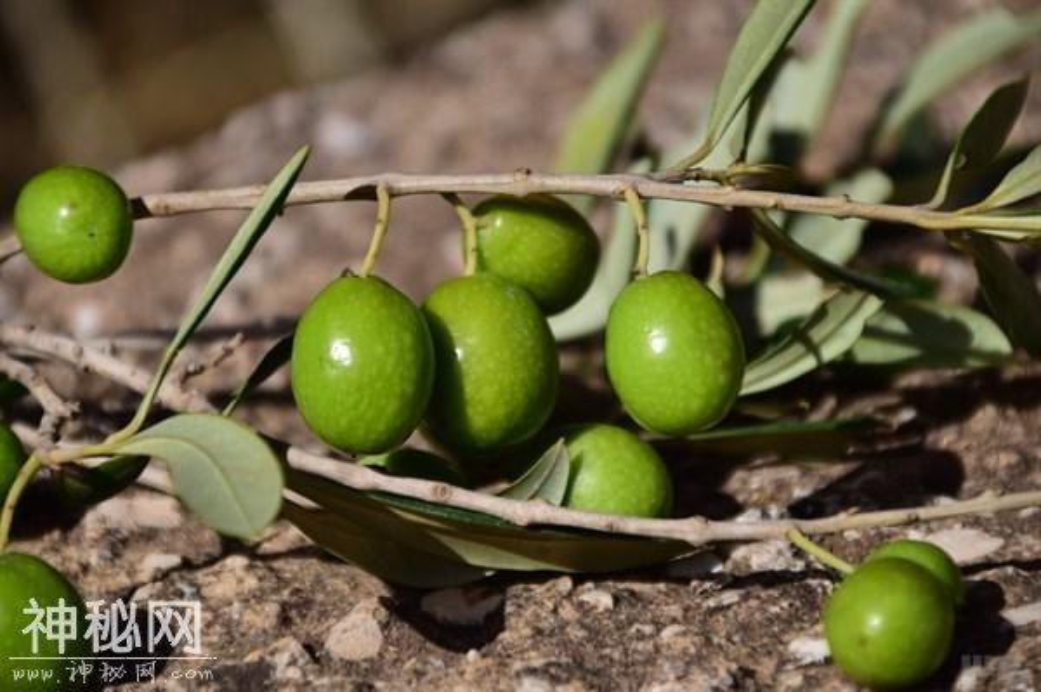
Query: Has the single olive on ground located at (361,365) got more than 10 cm of space between it and the camera?
Result: Yep
Query: How far apart are the small stone located at (462,604) and the olive leaf located at (226,269) in real space, point to point?
Result: 5.7 cm
Query: I need the actual distance from the single olive on ground located at (361,365) to the leaf located at (483,533), not the on-screen one.
Result: 3.1 cm
Query: Camera distance of the small stone located at (462,604)?
Result: 30.8 cm
Query: Depth of point (906,430) from the viewer?
Result: 34.2 cm
Query: Quick one: depth of the olive leaf located at (226,269)?
Result: 29.1 cm
Query: How far away from the viewer does the leaf located at (483,533) sit?
Result: 30.0 cm
